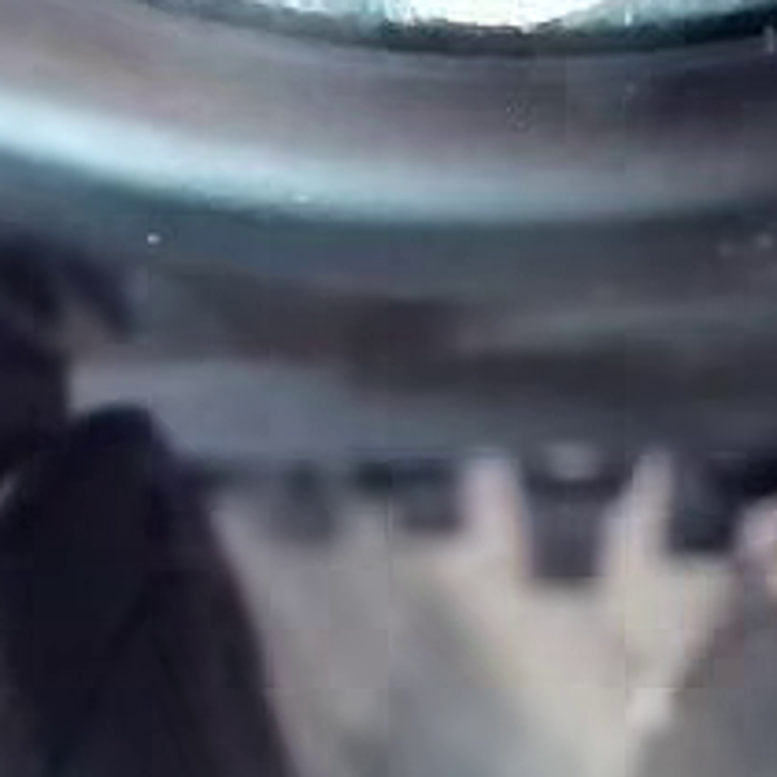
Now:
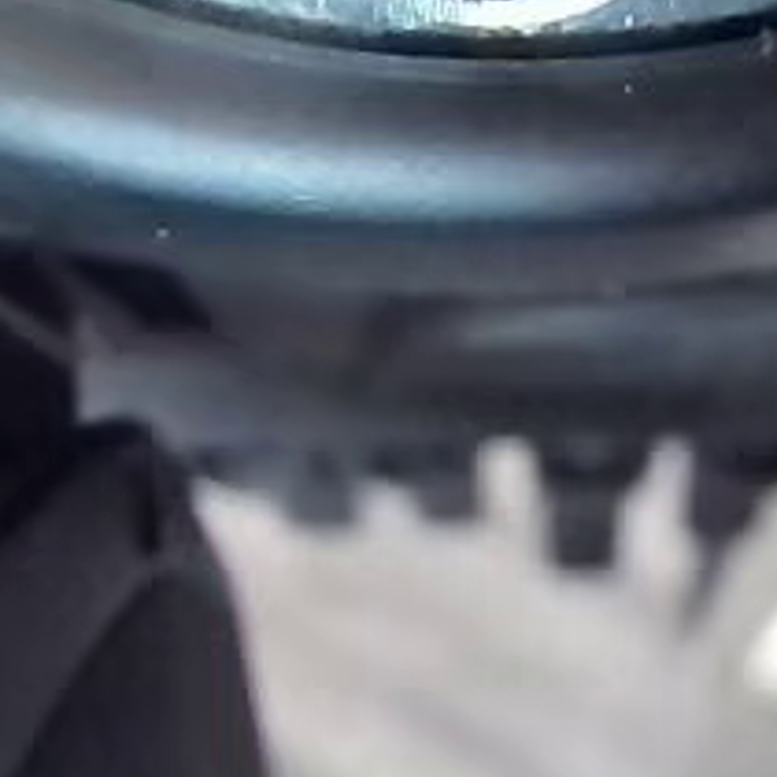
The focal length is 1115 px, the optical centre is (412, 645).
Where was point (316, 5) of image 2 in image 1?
moved
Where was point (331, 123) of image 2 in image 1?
moved
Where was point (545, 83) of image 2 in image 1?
moved
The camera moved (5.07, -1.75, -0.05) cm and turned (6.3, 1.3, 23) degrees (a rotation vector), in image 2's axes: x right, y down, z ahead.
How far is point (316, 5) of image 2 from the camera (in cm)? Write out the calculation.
In image 1: it moved, so can't triangulate
Depth ~ 5.2 cm
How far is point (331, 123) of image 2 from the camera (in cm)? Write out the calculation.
In image 1: it moved, so can't triangulate
Depth ~ 5.4 cm
